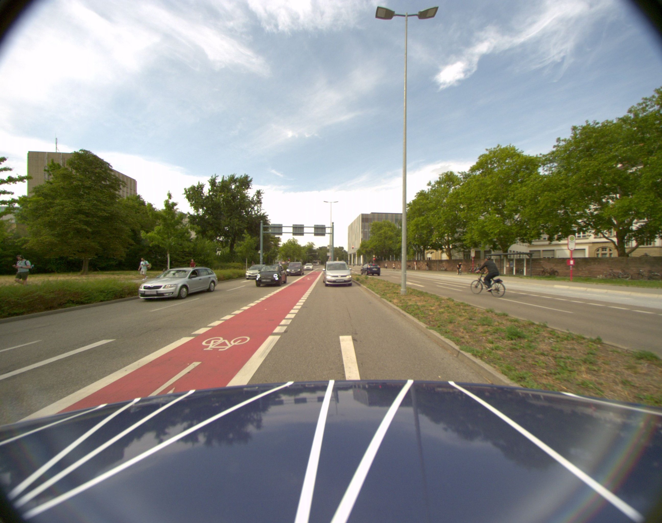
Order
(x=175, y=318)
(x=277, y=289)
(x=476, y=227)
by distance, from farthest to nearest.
(x=476, y=227), (x=277, y=289), (x=175, y=318)

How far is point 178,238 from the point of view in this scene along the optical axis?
14.3m

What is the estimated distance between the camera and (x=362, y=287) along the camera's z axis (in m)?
14.8

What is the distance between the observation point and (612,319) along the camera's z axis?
7258 mm

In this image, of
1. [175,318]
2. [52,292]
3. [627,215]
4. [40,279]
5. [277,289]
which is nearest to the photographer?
[175,318]

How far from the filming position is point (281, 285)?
643 inches

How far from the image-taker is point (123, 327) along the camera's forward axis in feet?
21.3

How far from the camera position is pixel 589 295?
13.3 meters

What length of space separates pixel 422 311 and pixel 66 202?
90.6 ft

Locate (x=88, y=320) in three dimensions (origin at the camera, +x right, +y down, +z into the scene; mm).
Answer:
(-7692, 1781, 7331)

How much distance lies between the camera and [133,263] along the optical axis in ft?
104

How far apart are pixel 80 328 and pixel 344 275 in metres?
12.1

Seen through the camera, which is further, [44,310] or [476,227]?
[476,227]

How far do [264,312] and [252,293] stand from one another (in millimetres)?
5579

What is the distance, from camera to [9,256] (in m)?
20.9

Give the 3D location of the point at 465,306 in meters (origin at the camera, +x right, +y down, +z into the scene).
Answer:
(4.98, 1.58, 8.68)

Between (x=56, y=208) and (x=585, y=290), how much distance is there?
38.0m

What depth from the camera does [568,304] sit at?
10363mm

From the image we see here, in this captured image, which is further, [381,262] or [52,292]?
[381,262]

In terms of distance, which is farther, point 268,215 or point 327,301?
point 268,215

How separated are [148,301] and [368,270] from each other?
70.4ft

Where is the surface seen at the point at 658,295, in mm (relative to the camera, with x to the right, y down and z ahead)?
(16554, 1574, 11816)

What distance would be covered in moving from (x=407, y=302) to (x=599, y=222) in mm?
28507
